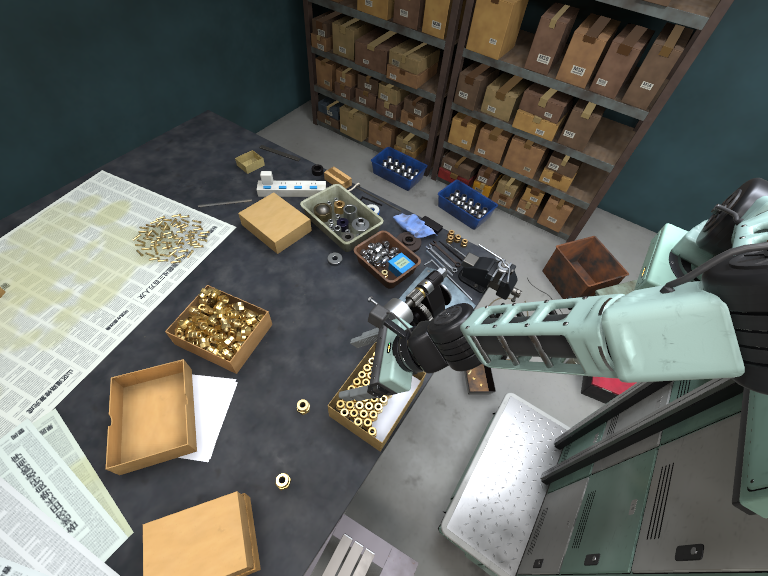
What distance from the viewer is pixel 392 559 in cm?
100.8

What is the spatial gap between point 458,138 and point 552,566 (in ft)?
6.60

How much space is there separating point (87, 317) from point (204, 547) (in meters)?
0.65

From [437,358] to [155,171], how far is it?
3.961 ft

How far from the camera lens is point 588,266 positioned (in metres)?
2.16

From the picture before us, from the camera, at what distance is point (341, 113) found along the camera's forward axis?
2610mm

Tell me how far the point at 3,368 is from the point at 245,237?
2.026 ft

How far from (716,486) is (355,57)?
2429 millimetres

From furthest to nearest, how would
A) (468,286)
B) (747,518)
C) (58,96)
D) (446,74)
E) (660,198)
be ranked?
(660,198) > (446,74) > (58,96) > (468,286) > (747,518)

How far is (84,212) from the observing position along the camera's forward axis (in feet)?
3.86

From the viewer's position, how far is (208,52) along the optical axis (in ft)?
7.08

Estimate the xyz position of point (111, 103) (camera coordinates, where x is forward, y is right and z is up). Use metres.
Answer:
(1.874, -1.289, 0.872)

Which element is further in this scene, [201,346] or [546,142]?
[546,142]

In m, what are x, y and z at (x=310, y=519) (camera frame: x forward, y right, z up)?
(0.755, -0.140, -0.441)

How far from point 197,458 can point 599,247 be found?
6.656 feet

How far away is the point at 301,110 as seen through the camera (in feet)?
9.65

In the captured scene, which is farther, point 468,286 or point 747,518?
point 468,286

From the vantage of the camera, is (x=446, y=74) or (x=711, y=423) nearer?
(x=711, y=423)

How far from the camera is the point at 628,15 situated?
182.7cm

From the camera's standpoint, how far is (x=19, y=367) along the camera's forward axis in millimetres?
890

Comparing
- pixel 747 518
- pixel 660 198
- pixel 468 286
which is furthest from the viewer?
pixel 660 198

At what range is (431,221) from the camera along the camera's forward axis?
1231 mm

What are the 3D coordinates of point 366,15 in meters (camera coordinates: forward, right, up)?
(2.087, -0.092, 1.435)
